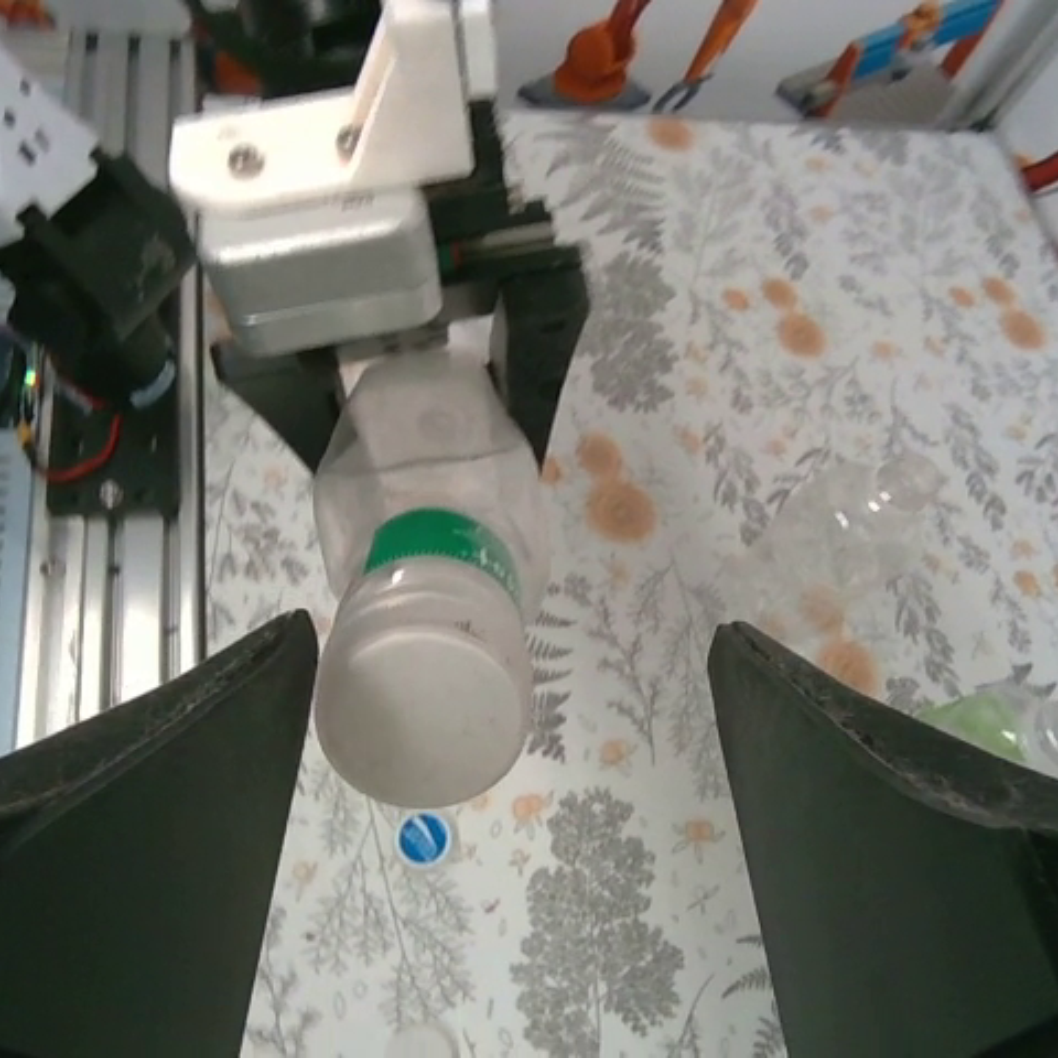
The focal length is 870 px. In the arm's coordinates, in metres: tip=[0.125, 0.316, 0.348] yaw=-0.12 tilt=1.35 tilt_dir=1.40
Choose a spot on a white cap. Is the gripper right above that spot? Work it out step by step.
White cap: pixel (419, 706)
Spot straight below the gripper: (503, 649)
Error right in the picture ≈ -0.014 m
Error up in the picture ≈ -0.010 m
Picture right, in the arm's axes = (cos(yaw), sin(yaw)) = (cos(-0.12), sin(-0.12)) = (0.993, -0.120)
Picture up, in the arm's axes = (-sin(yaw), cos(yaw)) = (0.120, 0.993)
Move = error right * picture right + error up * picture up = -0.014 * (0.993, -0.120) + (-0.010) * (0.120, 0.993) = (-0.015, -0.008) m
Target = tip + move = (0.125, 0.316) + (-0.015, -0.008) = (0.110, 0.308) m
Length of the move = sqrt((-0.015)^2 + (-0.008)^2) = 0.017 m
Lined up (within 0.02 m)? 0.017 < 0.02, so yes
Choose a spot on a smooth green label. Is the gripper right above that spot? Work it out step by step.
Smooth green label: pixel (430, 530)
Spot straight below the gripper: (503, 649)
Error right in the picture ≈ -0.012 m
Error up in the picture ≈ 0.034 m
Picture right, in the arm's axes = (cos(yaw), sin(yaw)) = (cos(-0.12), sin(-0.12)) = (0.993, -0.120)
Picture up, in the arm's axes = (-sin(yaw), cos(yaw)) = (0.120, 0.993)
Move = error right * picture right + error up * picture up = -0.012 * (0.993, -0.120) + 0.034 * (0.120, 0.993) = (-0.008, 0.035) m
Target = tip + move = (0.125, 0.316) + (-0.008, 0.035) = (0.117, 0.351) m
Length of the move = sqrt((-0.008)^2 + 0.035^2) = 0.036 m
Lined up (within 0.02 m)? 0.036 >= 0.02, so no
